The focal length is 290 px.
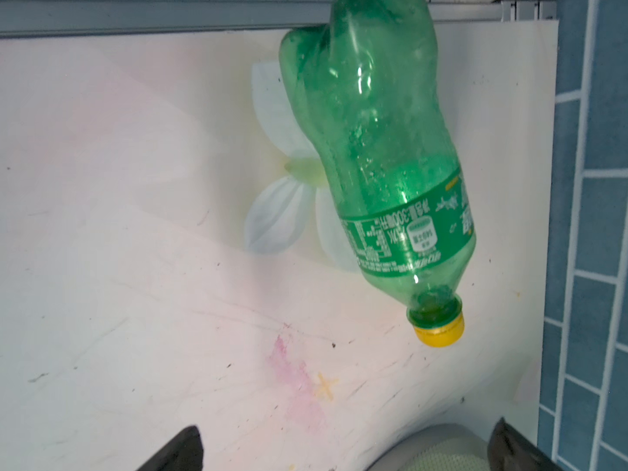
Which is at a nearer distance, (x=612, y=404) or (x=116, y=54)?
(x=116, y=54)

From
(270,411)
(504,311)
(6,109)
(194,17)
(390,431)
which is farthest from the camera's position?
(504,311)

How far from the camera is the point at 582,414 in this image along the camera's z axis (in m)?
0.29

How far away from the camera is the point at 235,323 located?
0.16m

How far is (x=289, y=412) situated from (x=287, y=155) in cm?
14.4

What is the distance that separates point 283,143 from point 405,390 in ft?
0.62

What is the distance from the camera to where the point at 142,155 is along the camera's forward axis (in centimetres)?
13.7

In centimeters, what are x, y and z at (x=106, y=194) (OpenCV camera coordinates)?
(-8.5, -1.5, 13.4)

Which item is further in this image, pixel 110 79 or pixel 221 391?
pixel 221 391

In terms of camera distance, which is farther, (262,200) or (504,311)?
(504,311)

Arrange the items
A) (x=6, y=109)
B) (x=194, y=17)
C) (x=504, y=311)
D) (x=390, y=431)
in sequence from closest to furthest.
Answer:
(x=6, y=109)
(x=194, y=17)
(x=390, y=431)
(x=504, y=311)

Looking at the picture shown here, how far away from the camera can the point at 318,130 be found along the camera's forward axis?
0.13 meters

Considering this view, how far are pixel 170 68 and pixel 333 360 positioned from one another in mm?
167

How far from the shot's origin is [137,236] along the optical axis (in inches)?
5.48

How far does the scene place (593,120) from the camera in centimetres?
23.8

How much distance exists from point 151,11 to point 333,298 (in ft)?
0.50

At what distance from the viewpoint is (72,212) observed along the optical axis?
13.0 centimetres

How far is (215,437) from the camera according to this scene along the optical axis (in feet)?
0.53

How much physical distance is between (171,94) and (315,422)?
0.622ft

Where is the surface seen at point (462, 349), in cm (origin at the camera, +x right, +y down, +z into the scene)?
(13.1, 9.4, 23.7)

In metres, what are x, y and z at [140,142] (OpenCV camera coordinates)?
(-0.072, -0.036, 0.136)

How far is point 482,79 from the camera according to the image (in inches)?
8.23

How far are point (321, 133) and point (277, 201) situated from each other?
0.148 feet
